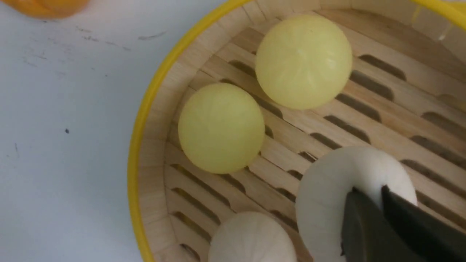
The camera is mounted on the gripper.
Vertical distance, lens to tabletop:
24.4cm
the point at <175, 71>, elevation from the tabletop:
5.7cm
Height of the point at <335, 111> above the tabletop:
2.8cm
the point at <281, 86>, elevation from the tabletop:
5.9cm
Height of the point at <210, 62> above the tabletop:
3.0cm
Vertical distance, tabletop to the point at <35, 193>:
0.0cm
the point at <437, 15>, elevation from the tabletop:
6.1cm
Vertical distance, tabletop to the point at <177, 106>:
3.3cm
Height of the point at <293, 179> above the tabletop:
2.9cm
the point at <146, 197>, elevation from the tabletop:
5.6cm
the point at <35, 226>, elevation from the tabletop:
0.0cm
